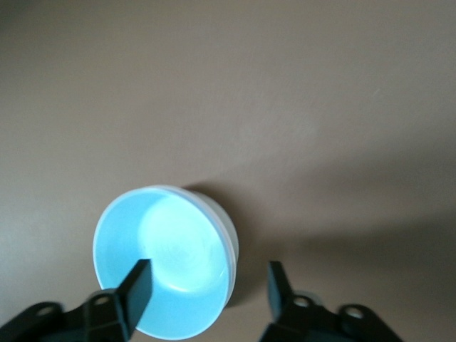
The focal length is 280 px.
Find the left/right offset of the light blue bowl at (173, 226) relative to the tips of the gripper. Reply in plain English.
4.1 cm left.

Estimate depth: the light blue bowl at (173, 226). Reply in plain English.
Estimated at 25.7 cm.

